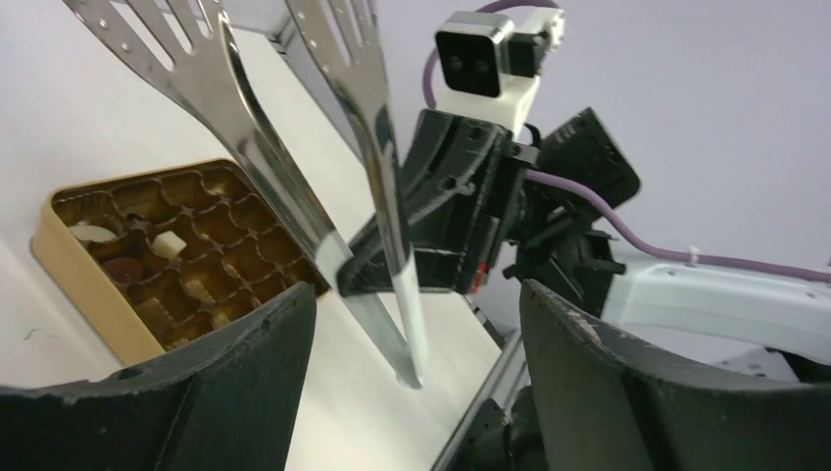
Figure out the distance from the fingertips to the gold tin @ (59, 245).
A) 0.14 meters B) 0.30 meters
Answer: B) 0.30 meters
